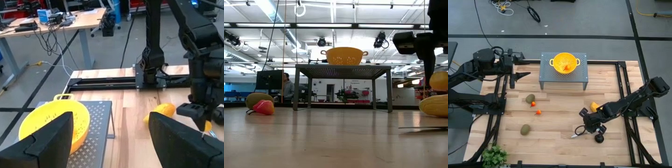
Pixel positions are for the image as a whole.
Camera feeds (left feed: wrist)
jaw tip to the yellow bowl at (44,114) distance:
0.36 m
